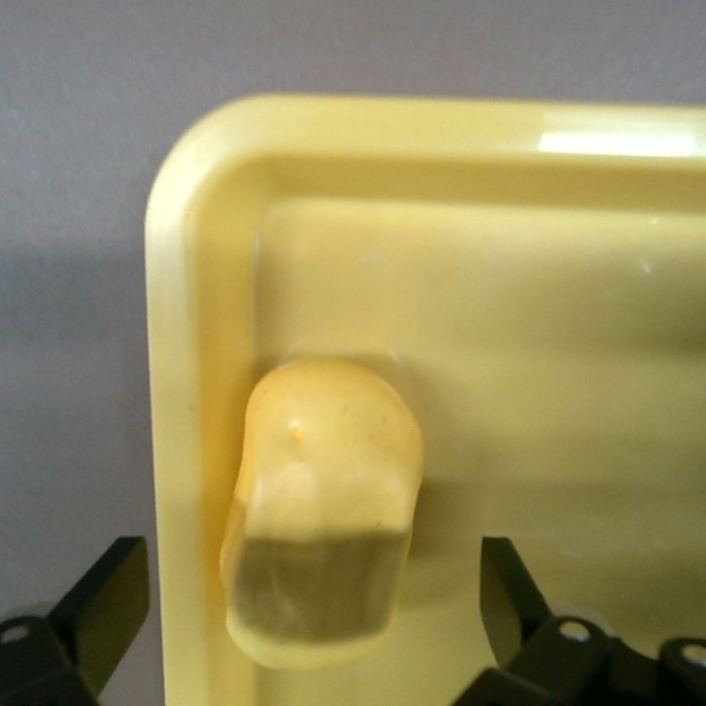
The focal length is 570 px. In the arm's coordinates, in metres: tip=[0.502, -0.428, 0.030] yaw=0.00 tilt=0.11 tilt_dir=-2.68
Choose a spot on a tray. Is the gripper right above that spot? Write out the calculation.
Tray: at (577, 283)
Spot straight below the gripper: (317, 569)
Gap right in the picture ≈ 0.079 m
Gap up in the picture ≈ 0.082 m
Picture right, in the arm's axes = (cos(yaw), sin(yaw)) = (cos(0.00), sin(0.00)) = (1.000, 0.000)
Picture up, in the arm's axes = (-sin(yaw), cos(yaw)) = (0.000, 1.000)
Move = gap right × picture right + gap up × picture up = 0.079 × (1.000, 0.000) + 0.082 × (0.000, 1.000) = (0.079, 0.082) m
Goal = tip + move = (0.502, -0.428) + (0.079, 0.082) = (0.581, -0.346) m
Length of the move = √(0.079² + 0.082²) = 0.114 m
Lined up (within 0.02 m)? 0.114 ≥ 0.02, so no
